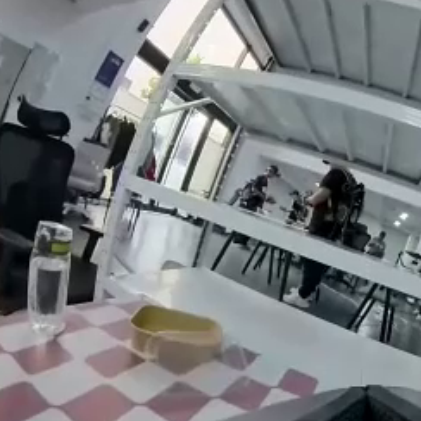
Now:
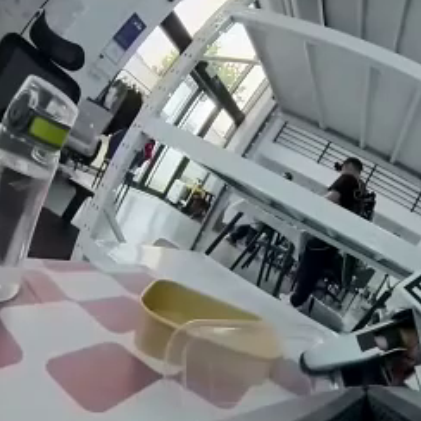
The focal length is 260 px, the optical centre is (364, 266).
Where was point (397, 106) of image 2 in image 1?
[331, 120]
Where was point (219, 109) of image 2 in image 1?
[212, 120]
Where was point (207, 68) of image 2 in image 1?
[191, 84]
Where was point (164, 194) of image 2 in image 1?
[175, 210]
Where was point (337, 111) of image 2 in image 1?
[289, 126]
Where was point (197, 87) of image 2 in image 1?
[186, 104]
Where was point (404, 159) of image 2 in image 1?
[360, 155]
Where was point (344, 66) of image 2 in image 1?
[274, 95]
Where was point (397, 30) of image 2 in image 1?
[330, 37]
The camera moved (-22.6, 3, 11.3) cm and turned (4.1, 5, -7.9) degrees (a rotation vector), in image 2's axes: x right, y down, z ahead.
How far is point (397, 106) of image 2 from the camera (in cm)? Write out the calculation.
Match in image 1: (331, 120)
Lens distortion: too large to triangulate
Depth by eye ≈ 74.1 cm
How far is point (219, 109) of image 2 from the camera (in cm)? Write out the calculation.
Match in image 1: (212, 120)
Lens distortion: too large to triangulate
Depth by eye ≈ 468.8 cm
